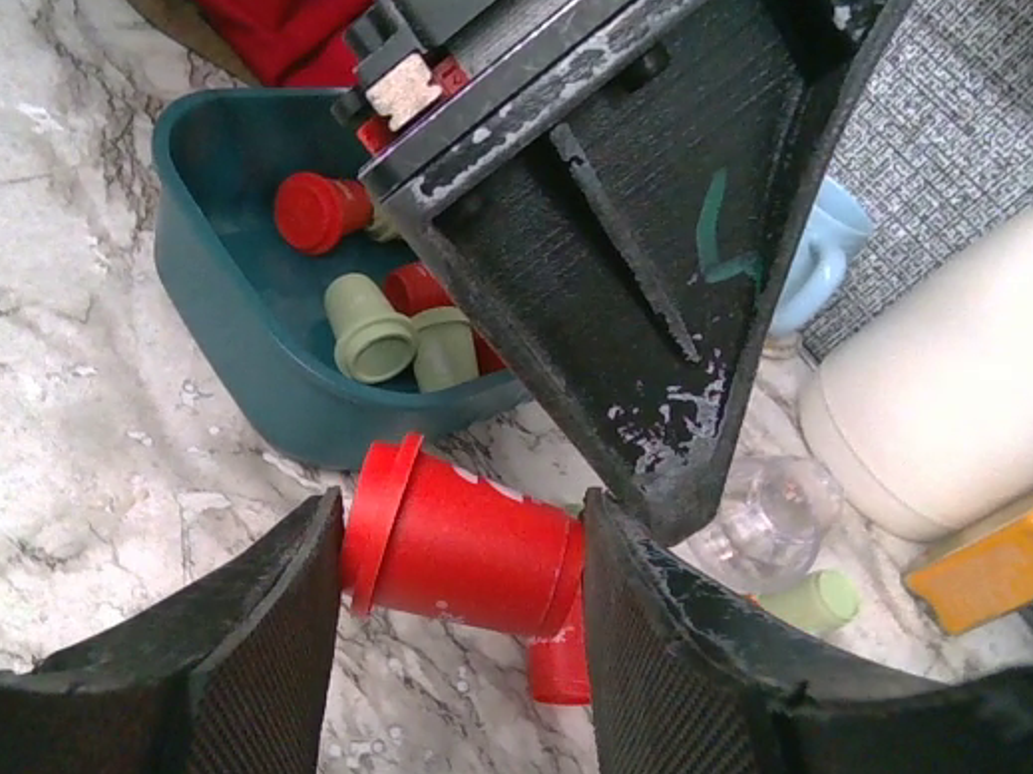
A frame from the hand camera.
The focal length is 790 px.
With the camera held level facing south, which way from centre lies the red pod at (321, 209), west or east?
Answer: east
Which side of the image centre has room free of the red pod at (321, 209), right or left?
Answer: right
